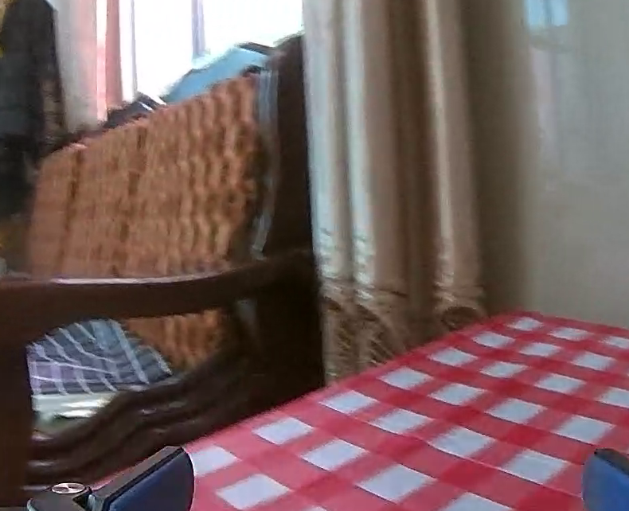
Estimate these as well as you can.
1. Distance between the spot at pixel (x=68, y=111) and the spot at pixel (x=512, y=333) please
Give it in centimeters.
180.9 centimeters.
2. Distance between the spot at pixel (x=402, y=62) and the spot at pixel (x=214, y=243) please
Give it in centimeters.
39.1 centimeters.
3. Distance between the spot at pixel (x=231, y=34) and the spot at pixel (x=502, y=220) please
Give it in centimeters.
88.3 centimeters.
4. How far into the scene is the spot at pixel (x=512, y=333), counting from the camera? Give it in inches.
23.1 inches.
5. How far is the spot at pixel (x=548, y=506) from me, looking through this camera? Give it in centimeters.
27.9 centimeters.
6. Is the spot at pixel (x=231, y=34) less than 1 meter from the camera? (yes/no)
No.
